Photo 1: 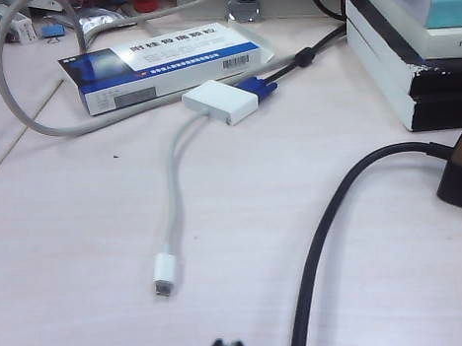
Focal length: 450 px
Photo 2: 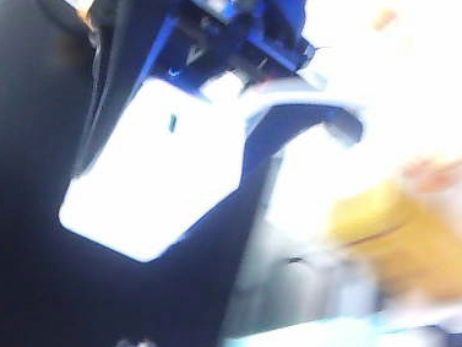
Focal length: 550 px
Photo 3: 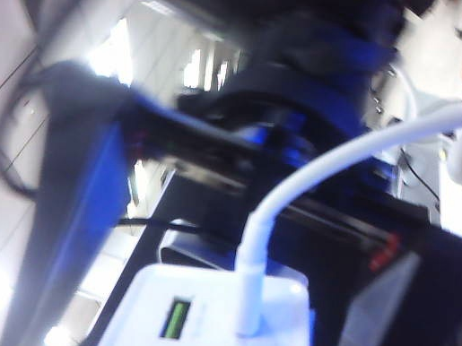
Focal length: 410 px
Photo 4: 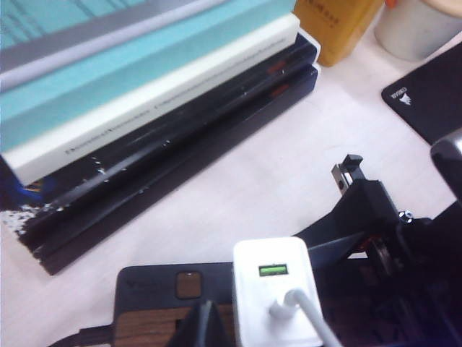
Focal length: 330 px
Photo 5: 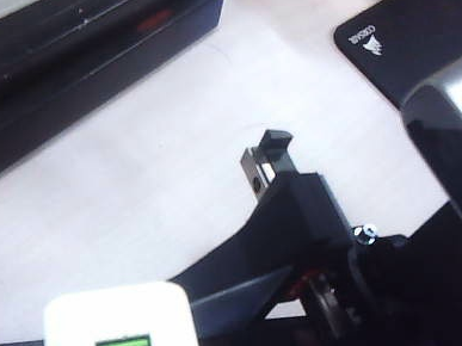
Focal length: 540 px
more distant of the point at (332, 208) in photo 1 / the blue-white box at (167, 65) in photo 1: the blue-white box at (167, 65) in photo 1
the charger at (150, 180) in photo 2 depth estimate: 0.20 m
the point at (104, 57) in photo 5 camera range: 0.25 m
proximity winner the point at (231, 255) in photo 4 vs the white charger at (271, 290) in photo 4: the white charger at (271, 290) in photo 4
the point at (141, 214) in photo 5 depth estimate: 0.25 m
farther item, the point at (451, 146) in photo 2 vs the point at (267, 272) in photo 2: the point at (267, 272) in photo 2
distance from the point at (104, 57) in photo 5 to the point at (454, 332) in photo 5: 0.19 m
